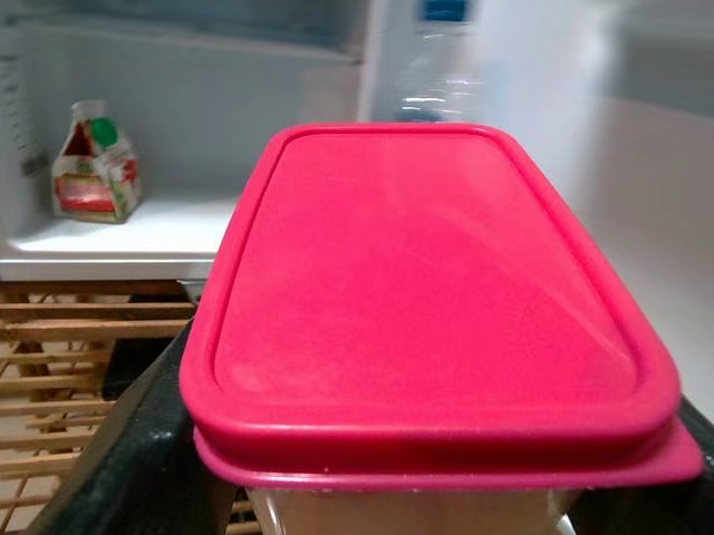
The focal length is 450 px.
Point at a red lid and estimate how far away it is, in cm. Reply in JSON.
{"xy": [431, 295], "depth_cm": 6.3}
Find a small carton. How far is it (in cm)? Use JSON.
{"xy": [95, 174], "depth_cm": 46.0}
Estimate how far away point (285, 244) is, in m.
0.070
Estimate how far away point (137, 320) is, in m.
0.436
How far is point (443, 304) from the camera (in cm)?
6.2
